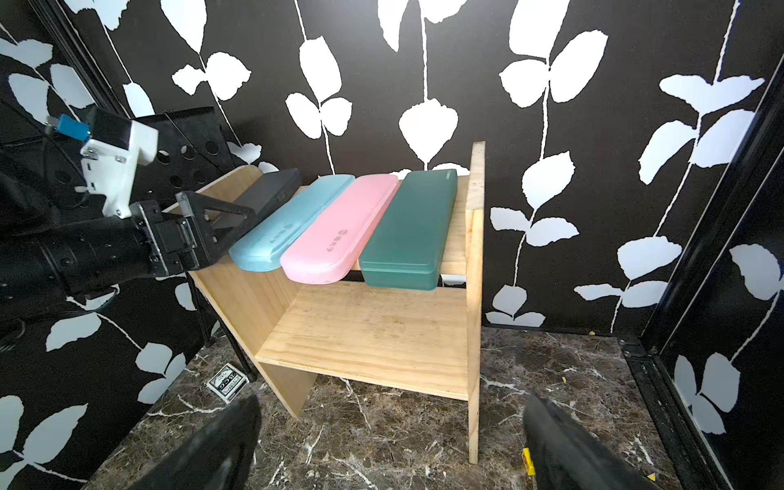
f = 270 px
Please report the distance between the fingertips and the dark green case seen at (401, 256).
150 mm
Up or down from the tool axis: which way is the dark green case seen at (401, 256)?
down
